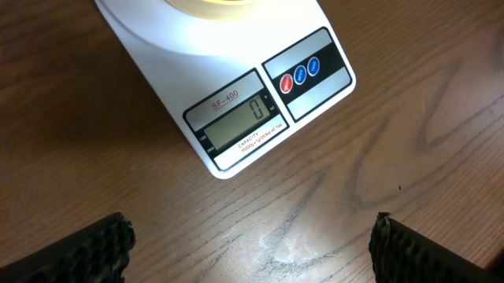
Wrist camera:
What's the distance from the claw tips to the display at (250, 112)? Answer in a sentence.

The display at (250, 112) is located 12.0cm from the end effector's fingertips.

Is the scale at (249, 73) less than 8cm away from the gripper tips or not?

no

